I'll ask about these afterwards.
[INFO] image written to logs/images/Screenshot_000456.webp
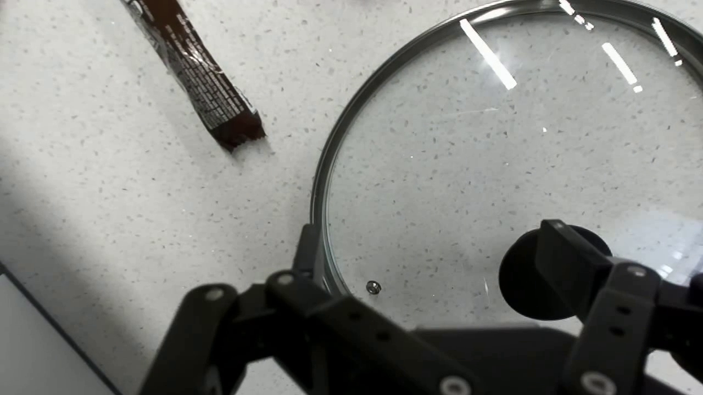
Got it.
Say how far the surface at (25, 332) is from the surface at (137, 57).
0.232 m
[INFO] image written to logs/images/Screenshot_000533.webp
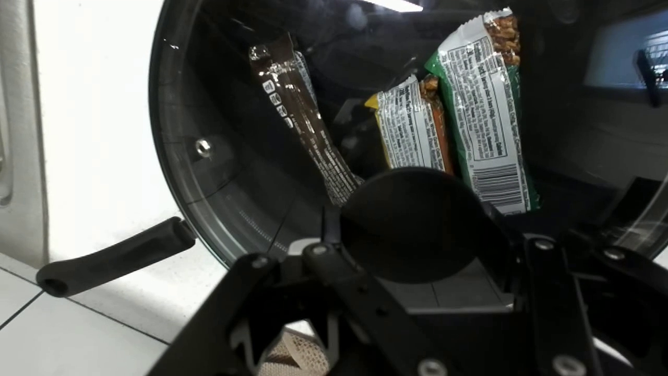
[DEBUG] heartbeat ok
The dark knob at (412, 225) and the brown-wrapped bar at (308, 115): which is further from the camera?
the brown-wrapped bar
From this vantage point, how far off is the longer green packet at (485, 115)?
0.220 m
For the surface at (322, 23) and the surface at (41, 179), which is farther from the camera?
the surface at (41, 179)
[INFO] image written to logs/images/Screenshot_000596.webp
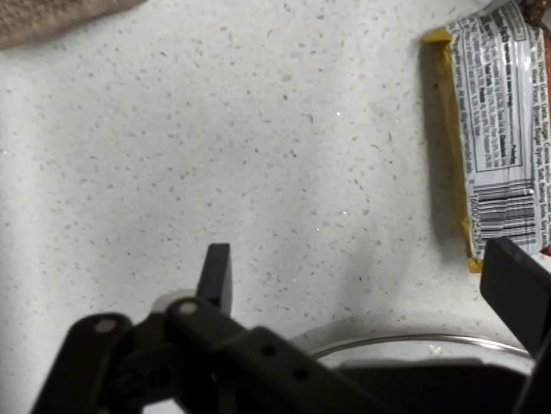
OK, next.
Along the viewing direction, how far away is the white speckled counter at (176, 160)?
0.255 m
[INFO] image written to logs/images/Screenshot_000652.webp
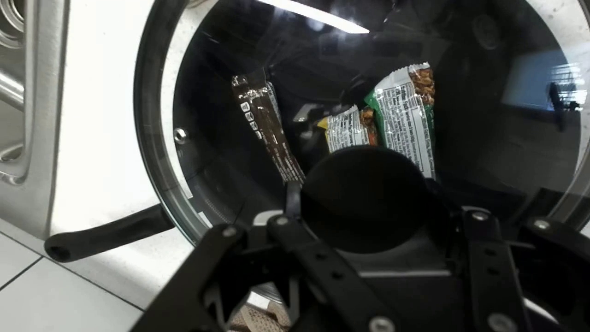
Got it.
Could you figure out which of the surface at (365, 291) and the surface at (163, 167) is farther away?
the surface at (163, 167)
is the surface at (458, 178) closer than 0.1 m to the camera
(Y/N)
N
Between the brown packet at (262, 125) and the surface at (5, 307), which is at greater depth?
the surface at (5, 307)
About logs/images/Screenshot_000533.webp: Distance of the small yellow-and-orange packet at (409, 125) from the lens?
0.234 m
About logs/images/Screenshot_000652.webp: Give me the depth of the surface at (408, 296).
0.086 m
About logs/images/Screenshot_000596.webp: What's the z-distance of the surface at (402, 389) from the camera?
0.087 m
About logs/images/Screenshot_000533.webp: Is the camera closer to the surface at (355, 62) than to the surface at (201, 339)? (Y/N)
N
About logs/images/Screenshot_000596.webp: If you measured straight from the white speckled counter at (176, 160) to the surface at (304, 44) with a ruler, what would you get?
0.092 m
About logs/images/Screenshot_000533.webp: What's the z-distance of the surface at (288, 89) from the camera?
0.241 m
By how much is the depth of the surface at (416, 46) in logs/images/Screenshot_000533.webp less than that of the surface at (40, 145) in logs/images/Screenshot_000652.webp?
0.169 m
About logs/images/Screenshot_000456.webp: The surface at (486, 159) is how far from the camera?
0.258 m
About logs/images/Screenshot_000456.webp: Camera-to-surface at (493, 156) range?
0.258 m
